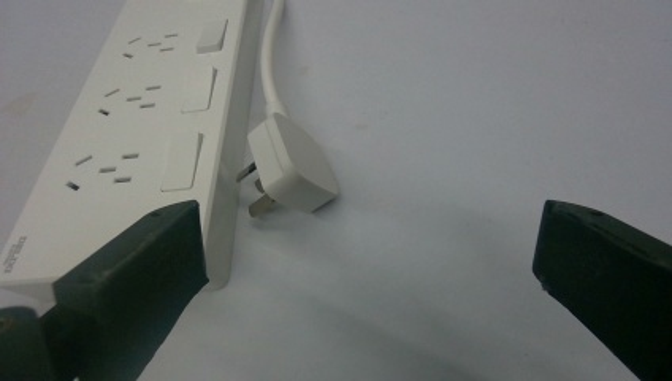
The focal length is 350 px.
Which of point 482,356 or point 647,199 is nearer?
point 482,356

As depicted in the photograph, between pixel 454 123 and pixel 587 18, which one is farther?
pixel 587 18

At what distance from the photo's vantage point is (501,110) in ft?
0.568

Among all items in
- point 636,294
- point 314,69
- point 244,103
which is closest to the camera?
point 636,294

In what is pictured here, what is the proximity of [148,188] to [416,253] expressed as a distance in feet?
0.382

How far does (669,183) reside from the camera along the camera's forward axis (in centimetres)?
14.2

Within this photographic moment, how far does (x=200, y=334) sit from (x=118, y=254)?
0.276ft

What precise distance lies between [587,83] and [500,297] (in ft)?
0.412

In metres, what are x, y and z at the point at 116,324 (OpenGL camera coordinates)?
(-0.039, -0.024, -0.061)

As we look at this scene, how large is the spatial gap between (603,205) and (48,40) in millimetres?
378

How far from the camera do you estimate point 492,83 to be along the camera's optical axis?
0.183 metres

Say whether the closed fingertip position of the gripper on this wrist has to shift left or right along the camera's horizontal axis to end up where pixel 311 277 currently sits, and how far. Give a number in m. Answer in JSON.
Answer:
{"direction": "left", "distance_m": 0.019}

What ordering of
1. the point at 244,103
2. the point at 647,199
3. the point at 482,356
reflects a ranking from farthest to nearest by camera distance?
1. the point at 244,103
2. the point at 647,199
3. the point at 482,356

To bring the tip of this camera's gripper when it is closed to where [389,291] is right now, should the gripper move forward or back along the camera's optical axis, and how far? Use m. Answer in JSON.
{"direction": "forward", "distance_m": 0.022}

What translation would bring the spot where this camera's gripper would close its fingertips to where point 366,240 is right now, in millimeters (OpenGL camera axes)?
(5, -15, -34)

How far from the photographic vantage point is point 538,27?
20.1 centimetres

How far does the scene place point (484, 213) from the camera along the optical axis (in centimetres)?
14.6

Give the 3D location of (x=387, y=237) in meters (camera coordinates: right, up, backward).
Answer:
(0.022, -0.020, -0.146)

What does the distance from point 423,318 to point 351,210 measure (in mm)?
54

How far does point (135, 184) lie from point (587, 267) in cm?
16.1

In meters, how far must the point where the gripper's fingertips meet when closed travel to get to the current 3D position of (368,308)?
0.044

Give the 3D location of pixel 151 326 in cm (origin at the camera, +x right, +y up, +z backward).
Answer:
(-3.7, -2.8, -7.0)

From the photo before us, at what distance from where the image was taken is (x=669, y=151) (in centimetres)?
14.9

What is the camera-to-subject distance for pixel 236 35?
0.195m

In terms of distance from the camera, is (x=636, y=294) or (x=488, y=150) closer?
(x=636, y=294)

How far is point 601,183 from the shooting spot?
14.6cm

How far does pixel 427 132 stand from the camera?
0.172m
